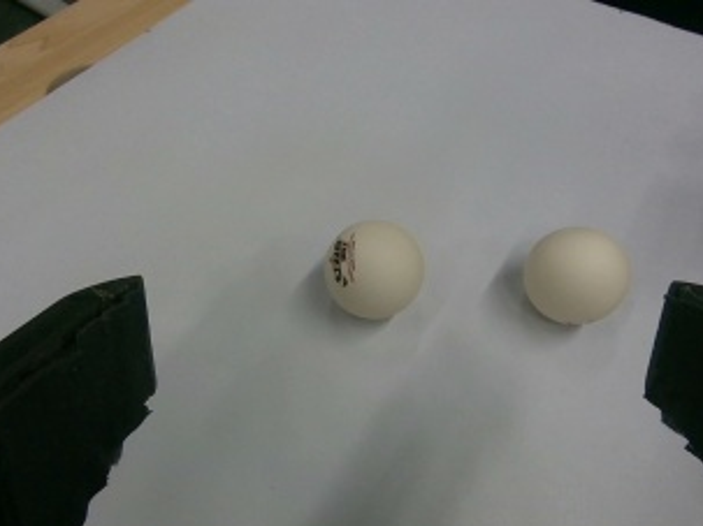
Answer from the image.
Which half of the picture (left or right) would you mask so that the white ball at (576, 267) stays visible?
Left
Which way should the wrist shift in the image, left or right, to go from hovering above the white ball at (576, 267) to hovering above the cream ping-pong ball at (374, 260)?
Left
